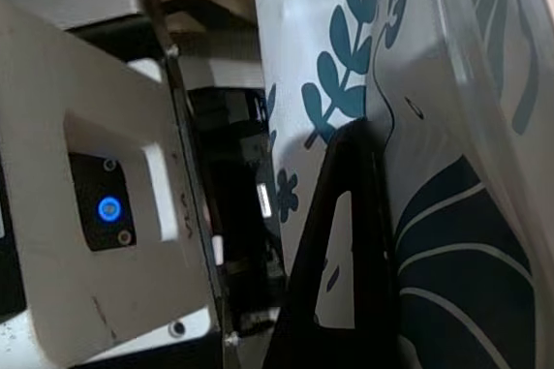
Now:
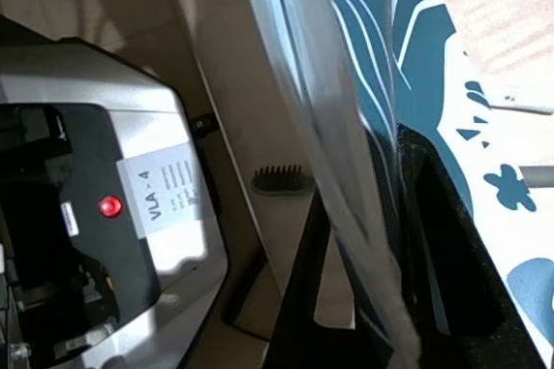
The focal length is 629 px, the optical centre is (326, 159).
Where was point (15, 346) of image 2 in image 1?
[227, 333]
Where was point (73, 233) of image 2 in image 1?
[266, 215]
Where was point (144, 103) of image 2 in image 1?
hidden
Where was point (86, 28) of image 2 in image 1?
hidden
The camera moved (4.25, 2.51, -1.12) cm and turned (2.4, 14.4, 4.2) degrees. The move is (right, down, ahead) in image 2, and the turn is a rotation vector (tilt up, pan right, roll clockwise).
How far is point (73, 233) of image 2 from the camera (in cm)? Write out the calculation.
In image 1: (266, 215)
Lens distortion: small
With the camera's turn undone = (266, 215) rotated by (-2.4, -14.4, -4.2) degrees = (104, 256)
Parallax in x = 104 - 73 = 31 px
Pixels from centre = 104 - 326 = -222 px
Depth = (focal length × move right - pixels from centre × move ahead) / parallax = (629 × 4.25 - (-222) × (-1.12)) / 31 = (2673.25 - 248.64) / 31 = 2424.61 / 31 = 78.2 cm
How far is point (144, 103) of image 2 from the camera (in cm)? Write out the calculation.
In image 1: hidden, so can't triangulate
Estimated depth ≈ 79.4 cm
